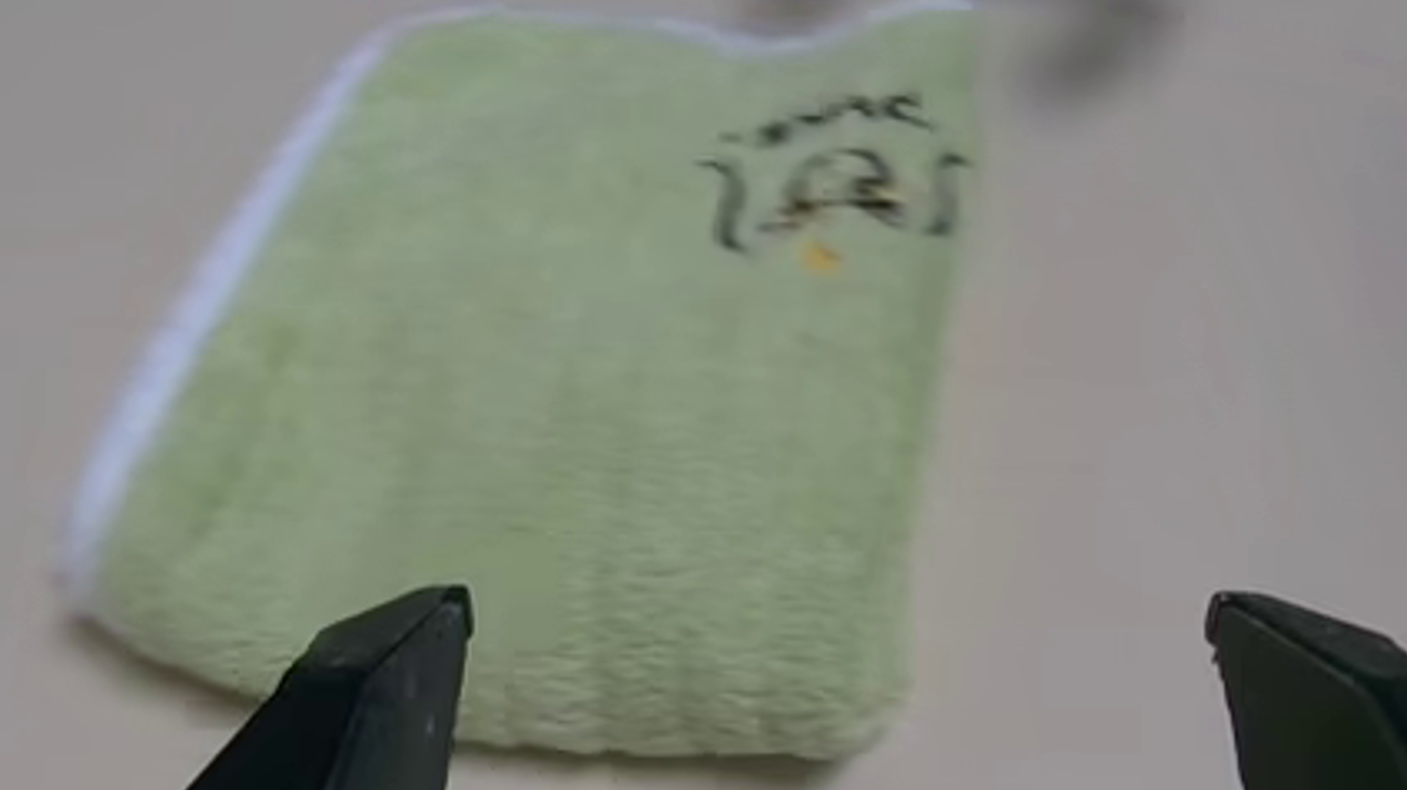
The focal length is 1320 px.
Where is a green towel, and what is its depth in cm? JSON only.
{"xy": [565, 323], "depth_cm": 24.7}
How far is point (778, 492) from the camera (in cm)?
21.6
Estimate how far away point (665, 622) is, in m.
0.206
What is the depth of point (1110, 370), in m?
0.278
